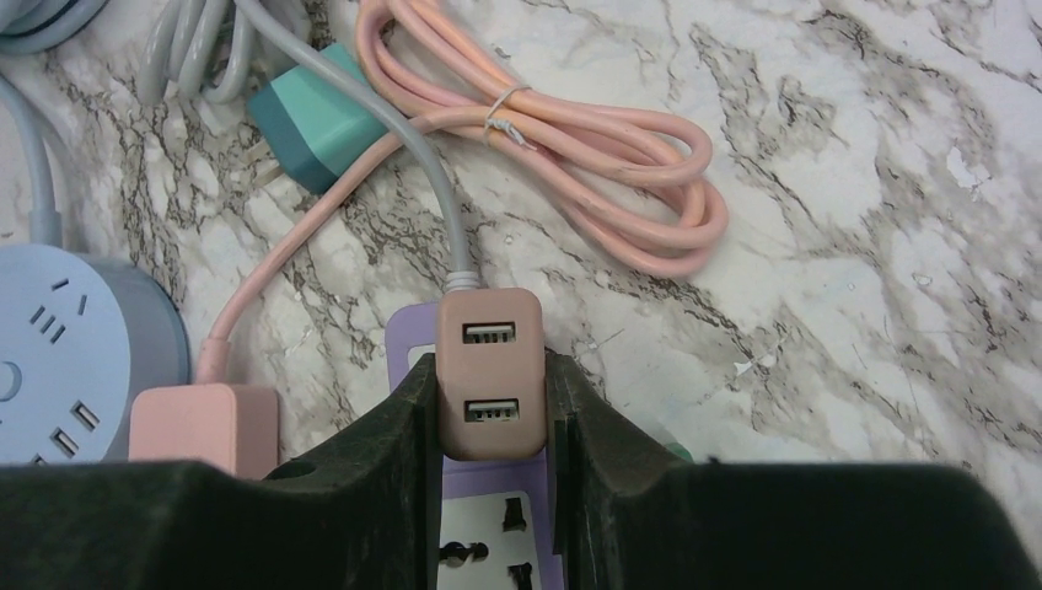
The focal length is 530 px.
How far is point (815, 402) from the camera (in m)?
0.18
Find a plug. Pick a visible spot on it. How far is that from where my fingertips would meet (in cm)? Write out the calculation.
Where the fingertips would meet: pixel (500, 364), depth ~ 14.9 cm
Plug: pixel (489, 363), depth ~ 12.4 cm
Forward = object depth - fingertip depth = 12.4 - 14.9 = -2.5 cm
Right of the fingertips ~ -0.1 cm
Down from the fingertips ~ -0.3 cm
Straight-line distance = sqrt(forward**2 + right**2 + down**2) = sqrt((-2.5)**2 + (-0.1)**2 + (-0.3)**2) = 2.5 cm
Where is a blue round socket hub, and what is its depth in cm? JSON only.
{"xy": [92, 331], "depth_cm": 18.6}
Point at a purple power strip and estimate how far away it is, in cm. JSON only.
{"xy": [472, 478], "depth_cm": 15.9}
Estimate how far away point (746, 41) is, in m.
0.20
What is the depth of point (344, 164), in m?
0.20
